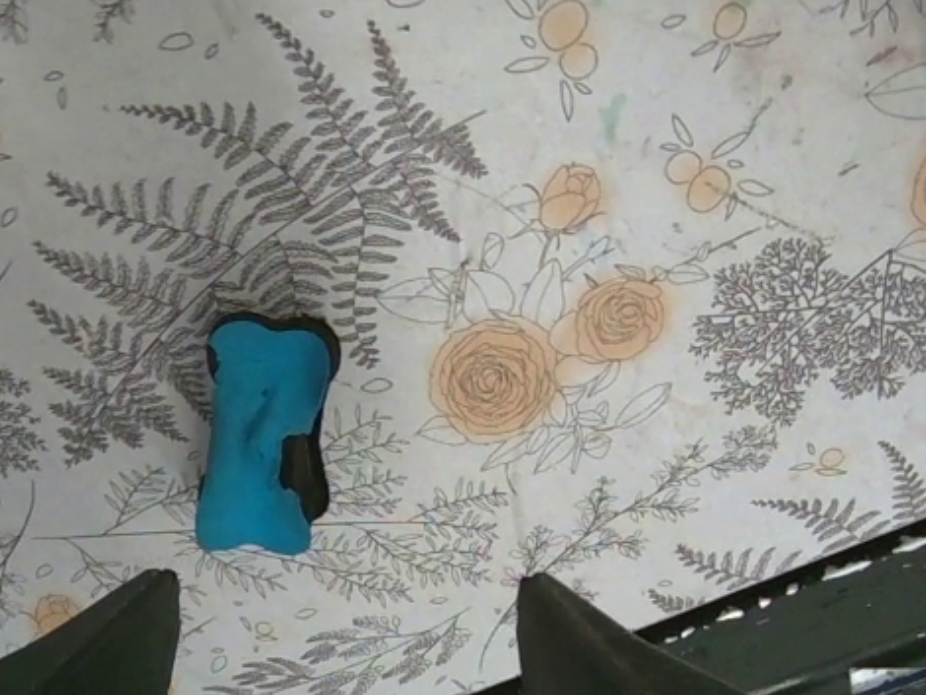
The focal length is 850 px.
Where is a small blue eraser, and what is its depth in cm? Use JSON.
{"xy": [263, 438], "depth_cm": 24.3}
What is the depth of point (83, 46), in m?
0.216
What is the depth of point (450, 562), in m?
0.291
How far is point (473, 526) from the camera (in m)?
0.284
